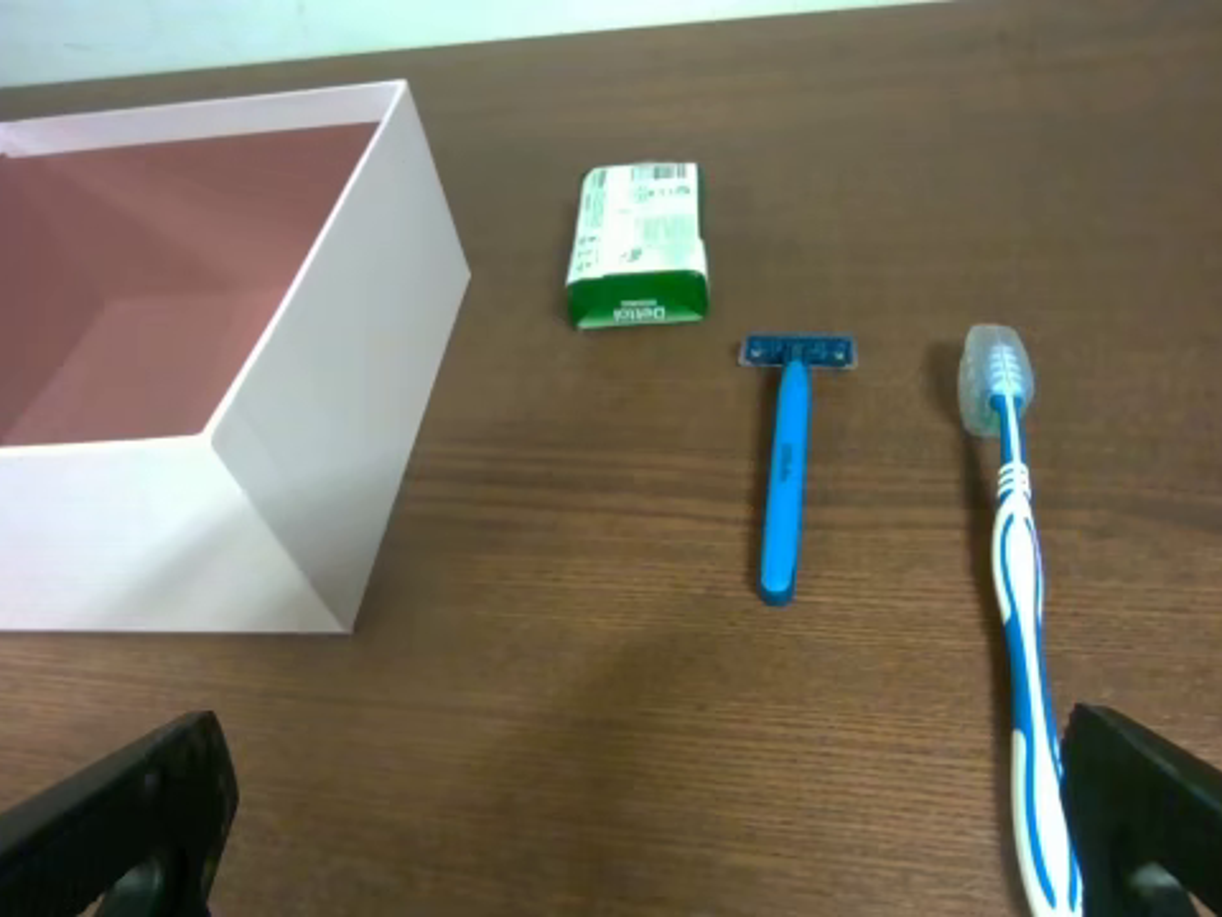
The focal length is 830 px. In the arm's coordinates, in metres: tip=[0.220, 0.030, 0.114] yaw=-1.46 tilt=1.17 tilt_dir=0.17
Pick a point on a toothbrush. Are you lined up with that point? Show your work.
Toothbrush: at (999, 380)
Going straight down, the gripper lands: below the image
Error right in the image ≈ 0.108 m
Error up in the image ≈ 0.163 m
Image right, in the arm's axes = (cos(yaw), sin(yaw)) = (cos(-1.46), sin(-1.46)) = (0.111, -0.994)
Image up, in the arm's axes = (-sin(yaw), cos(yaw)) = (0.994, 0.111)
Move = error right × image right + error up × image up = 0.108 × (0.111, -0.994) + 0.163 × (0.994, 0.111) = (0.174, -0.089) m
Target = tip + move = (0.220, 0.030) + (0.174, -0.089) = (0.394, -0.059) m
Length of the move = √(0.174² + (-0.089)²) = 0.195 m
Lined up (within 0.02 m)? 0.195 ≥ 0.02, so no
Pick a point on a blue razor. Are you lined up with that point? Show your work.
Blue razor: at (795, 352)
Going straight down, the gripper lands: below the image
Error right in the image ≈ 0.047 m
Error up in the image ≈ 0.201 m
Image right, in the arm's axes = (cos(yaw), sin(yaw)) = (cos(-1.46), sin(-1.46)) = (0.111, -0.994)
Image up, in the arm's axes = (-sin(yaw), cos(yaw)) = (0.994, 0.111)
Move = error right × image right + error up × image up = 0.047 × (0.111, -0.994) + 0.201 × (0.994, 0.111) = (0.205, -0.024) m
Target = tip + move = (0.220, 0.030) + (0.205, -0.024) = (0.425, 0.006) m
Length of the move = √(0.205² + (-0.024)²) = 0.206 m
Lined up (within 0.02 m)? 0.206 ≥ 0.02, so no
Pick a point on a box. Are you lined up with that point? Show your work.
Box: at (138, 306)
Going straight down, the gripper lands: below the image
Error right in the image ≈ -0.264 m
Error up in the image ≈ 0.289 m
Image right, in the arm's axes = (cos(yaw), sin(yaw)) = (cos(-1.46), sin(-1.46)) = (0.111, -0.994)
Image up, in the arm's axes = (-sin(yaw), cos(yaw)) = (0.994, 0.111)
Move = error right × image right + error up × image up = -0.264 × (0.111, -0.994) + 0.289 × (0.994, 0.111) = (0.258, 0.294) m
Target = tip + move = (0.220, 0.030) + (0.258, 0.294) = (0.478, 0.324) m
Length of the move = √(0.258² + 0.294²) = 0.391 m
Lined up (within 0.02 m)? 0.391 ≥ 0.02, so no
